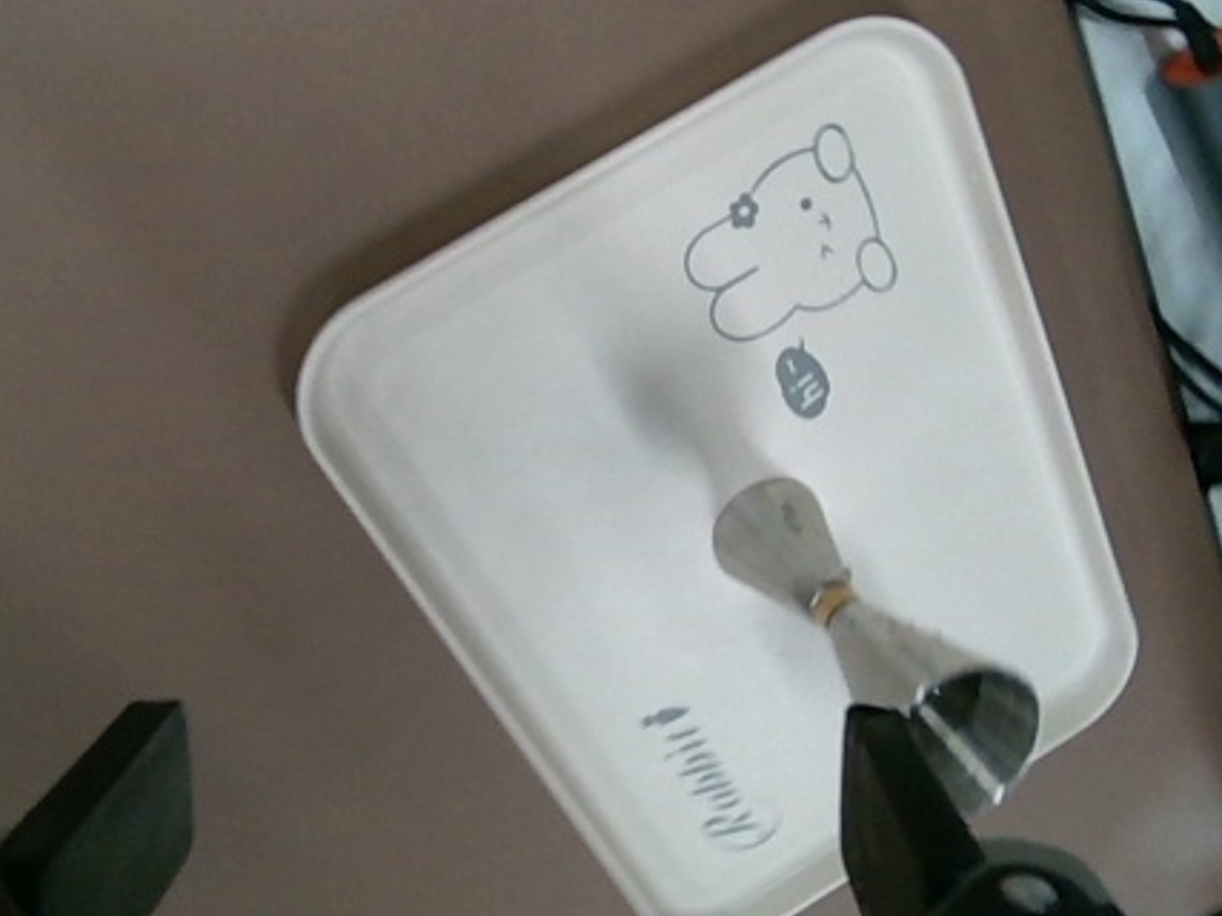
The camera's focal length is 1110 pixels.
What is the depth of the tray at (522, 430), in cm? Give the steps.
Actual span ≈ 22.3 cm
Opposite edges: (466, 670), (1047, 336)
Span in the image = √((1047 - 466)² + (670 - 336)²) = 670 px
Distance = focal length × actual span / span in the image = 1110 × 22.3 / 670 = 36.9 cm
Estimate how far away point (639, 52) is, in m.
0.312
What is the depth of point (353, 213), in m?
0.305
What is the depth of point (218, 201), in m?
0.294
